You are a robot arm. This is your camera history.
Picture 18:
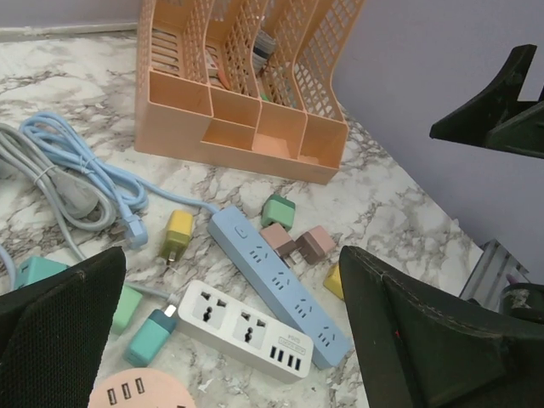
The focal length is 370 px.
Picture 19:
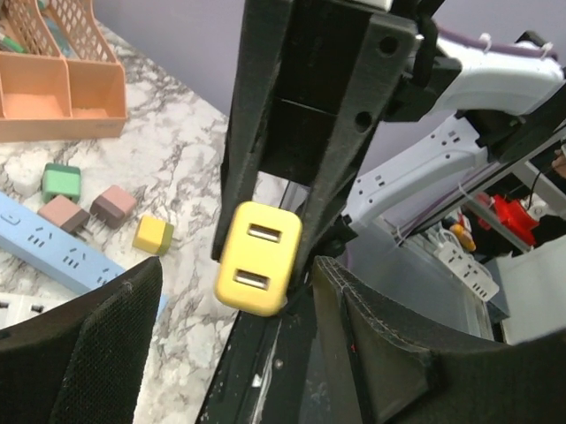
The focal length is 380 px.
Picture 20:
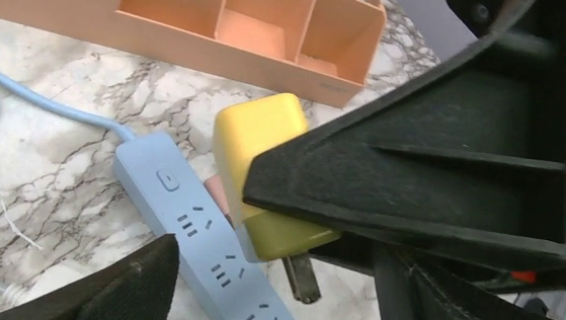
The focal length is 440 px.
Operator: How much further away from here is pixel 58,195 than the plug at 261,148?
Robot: 183 millimeters.
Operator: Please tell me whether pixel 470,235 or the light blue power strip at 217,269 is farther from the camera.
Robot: The light blue power strip at 217,269.
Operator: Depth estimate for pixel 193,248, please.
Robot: 301 millimeters.
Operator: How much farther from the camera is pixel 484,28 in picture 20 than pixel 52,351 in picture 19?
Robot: 144 millimeters.
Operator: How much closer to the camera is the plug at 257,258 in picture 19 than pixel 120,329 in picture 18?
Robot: 199 millimeters.
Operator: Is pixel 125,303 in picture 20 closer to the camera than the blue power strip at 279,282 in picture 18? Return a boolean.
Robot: True
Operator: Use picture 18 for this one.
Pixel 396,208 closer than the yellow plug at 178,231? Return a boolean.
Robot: False
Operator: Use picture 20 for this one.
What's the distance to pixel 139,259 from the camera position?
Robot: 114 millimeters.
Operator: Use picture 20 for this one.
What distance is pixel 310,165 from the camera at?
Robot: 114 millimeters.
